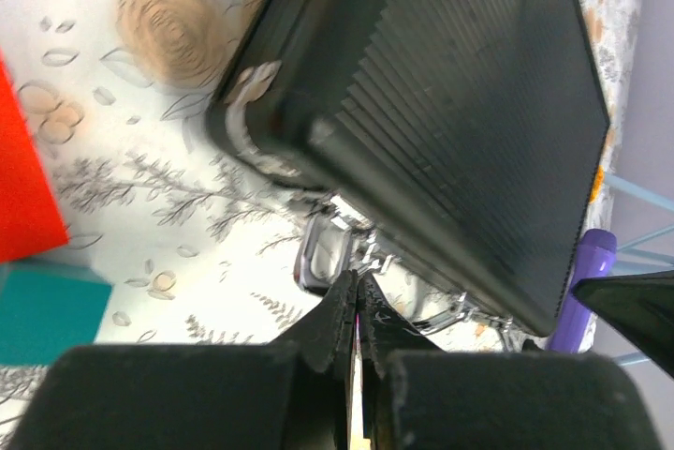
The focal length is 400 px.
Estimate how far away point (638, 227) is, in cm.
67.4
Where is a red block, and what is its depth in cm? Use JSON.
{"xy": [13, 225], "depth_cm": 10.8}
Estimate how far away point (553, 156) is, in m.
0.260
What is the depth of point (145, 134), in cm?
14.3
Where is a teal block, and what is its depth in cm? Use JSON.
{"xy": [37, 316], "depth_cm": 10.7}
